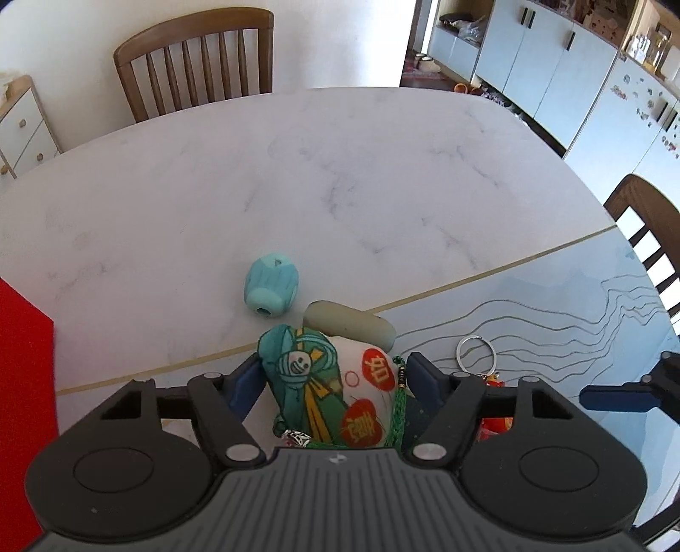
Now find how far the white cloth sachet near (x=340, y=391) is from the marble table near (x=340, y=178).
about 0.186 m
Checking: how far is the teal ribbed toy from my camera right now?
about 0.177 m
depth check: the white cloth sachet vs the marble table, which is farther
the marble table
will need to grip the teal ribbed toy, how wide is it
about 0.032 m
